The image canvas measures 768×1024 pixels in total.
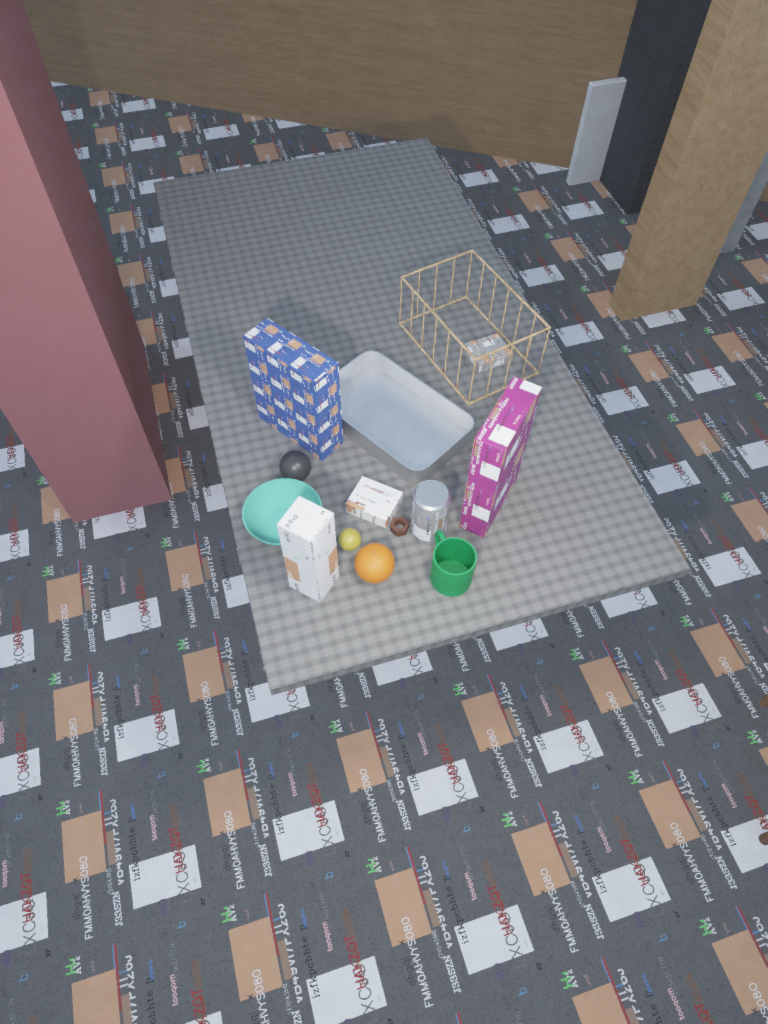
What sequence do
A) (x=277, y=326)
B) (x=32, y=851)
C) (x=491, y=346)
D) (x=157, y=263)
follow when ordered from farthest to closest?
(x=157, y=263) > (x=32, y=851) > (x=491, y=346) > (x=277, y=326)

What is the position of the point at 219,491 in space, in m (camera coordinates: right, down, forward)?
(-0.563, -0.070, 2.509)

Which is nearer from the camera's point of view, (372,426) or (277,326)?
(277,326)

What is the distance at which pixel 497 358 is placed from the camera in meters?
1.606

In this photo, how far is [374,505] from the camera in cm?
138.6

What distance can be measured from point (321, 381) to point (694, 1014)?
66.14 inches

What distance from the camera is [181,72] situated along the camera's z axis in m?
3.746

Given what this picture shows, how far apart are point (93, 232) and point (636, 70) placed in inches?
92.58

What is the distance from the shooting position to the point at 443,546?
51.24 inches

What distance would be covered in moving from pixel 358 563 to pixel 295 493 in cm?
21.5

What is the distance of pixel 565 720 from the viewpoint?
2.085 metres

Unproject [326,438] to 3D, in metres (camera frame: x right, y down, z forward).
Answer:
(-0.113, -0.144, 1.438)

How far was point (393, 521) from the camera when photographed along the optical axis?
1382 mm

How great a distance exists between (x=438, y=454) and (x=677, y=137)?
5.463ft

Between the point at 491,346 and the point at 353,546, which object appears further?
the point at 491,346

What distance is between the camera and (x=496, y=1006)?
5.614 ft

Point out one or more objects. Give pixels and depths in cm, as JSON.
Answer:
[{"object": "ball", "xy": [349, 539], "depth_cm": 133.2}, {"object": "tray", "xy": [400, 418], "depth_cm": 154.0}]

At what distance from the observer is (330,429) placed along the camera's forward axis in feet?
4.695
